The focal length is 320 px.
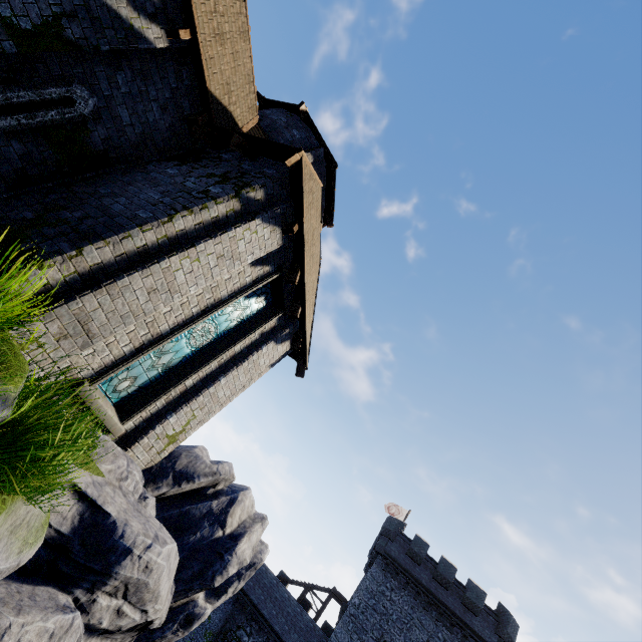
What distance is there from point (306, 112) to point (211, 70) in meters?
6.14

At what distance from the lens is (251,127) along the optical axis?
1059cm

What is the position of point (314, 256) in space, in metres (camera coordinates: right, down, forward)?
(-0.22, -2.17, 10.75)

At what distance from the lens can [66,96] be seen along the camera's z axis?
6066 millimetres

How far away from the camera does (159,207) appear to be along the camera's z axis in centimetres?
585

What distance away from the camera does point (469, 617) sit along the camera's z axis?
2547 cm

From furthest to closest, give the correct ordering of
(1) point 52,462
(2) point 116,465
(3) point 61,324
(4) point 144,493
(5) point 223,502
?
(5) point 223,502 > (4) point 144,493 > (2) point 116,465 > (3) point 61,324 > (1) point 52,462

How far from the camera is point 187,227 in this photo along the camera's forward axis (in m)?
5.97

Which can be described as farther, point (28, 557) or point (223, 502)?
point (223, 502)

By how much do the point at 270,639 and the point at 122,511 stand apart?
32.5 m

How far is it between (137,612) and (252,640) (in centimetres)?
3159

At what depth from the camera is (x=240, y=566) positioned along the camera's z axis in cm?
880

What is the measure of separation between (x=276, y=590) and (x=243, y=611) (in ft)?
10.4

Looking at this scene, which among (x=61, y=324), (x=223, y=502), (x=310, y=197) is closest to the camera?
(x=61, y=324)

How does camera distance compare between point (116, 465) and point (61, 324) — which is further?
point (116, 465)

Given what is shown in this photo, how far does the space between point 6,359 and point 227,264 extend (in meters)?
4.17

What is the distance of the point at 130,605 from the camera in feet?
16.5

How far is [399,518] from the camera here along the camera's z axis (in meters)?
36.0

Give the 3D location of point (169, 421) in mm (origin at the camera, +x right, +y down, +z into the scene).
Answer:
(-3649, 2420, 7707)

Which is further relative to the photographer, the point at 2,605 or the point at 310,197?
the point at 310,197

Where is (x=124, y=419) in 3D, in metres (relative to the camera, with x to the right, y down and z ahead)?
(-4.18, 2.11, 6.85)

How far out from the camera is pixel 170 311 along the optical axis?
258 inches

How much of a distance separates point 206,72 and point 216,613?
37.5 metres
